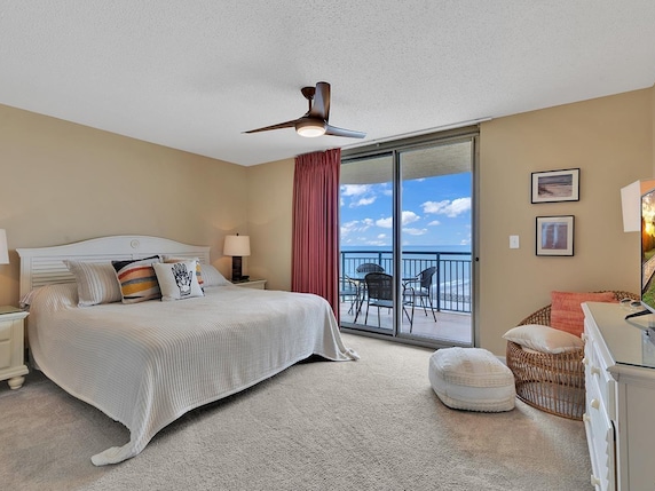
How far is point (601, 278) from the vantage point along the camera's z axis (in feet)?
9.06

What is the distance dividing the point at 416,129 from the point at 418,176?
132cm

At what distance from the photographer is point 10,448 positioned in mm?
1810

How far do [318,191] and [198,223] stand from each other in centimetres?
173

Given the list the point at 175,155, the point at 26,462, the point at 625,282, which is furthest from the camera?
the point at 175,155

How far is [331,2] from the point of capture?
169cm

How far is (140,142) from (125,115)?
785 millimetres

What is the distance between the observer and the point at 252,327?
98.4 inches

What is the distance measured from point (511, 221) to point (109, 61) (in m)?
3.54

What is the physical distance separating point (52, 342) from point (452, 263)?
523cm

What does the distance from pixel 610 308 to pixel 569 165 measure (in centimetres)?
155

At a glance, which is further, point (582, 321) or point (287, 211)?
point (287, 211)

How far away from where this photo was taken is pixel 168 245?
403cm

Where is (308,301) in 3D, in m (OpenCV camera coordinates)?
(-0.19, 0.55, 3.18)

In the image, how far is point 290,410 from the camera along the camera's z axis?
228cm

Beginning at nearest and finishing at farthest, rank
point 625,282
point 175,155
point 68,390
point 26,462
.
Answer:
point 26,462 → point 68,390 → point 625,282 → point 175,155

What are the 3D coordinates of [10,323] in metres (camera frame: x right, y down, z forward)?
(-2.49, 0.61, 2.52)

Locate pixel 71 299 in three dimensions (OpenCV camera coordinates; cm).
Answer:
(-221, 46, 277)

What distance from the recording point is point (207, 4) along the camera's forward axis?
1.70 metres

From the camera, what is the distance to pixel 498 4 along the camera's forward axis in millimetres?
1694

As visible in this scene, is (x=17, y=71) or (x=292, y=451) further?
(x=17, y=71)

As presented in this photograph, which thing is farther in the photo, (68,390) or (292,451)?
(68,390)

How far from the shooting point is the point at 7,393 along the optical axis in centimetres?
250
